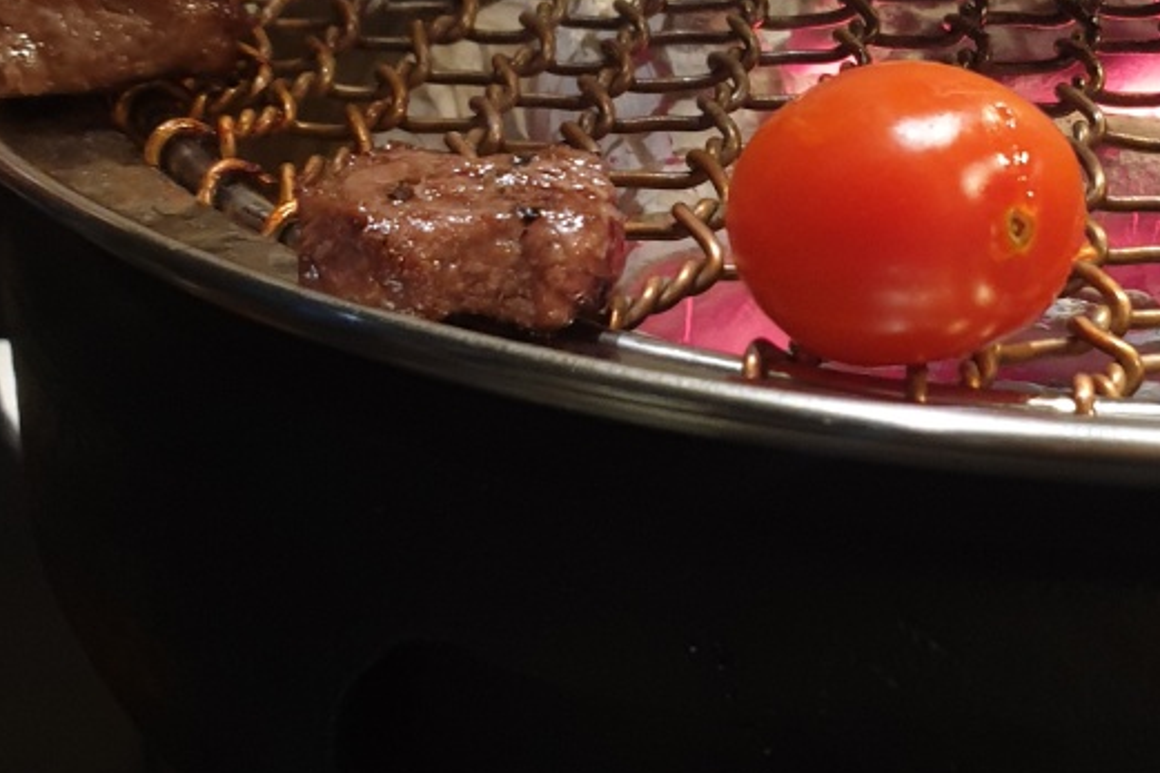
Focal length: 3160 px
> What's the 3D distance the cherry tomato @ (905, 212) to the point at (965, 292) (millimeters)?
Approximately 10 millimeters.
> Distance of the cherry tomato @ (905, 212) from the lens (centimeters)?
Approximately 30.6 centimeters.
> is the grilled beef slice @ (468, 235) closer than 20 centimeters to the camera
No.
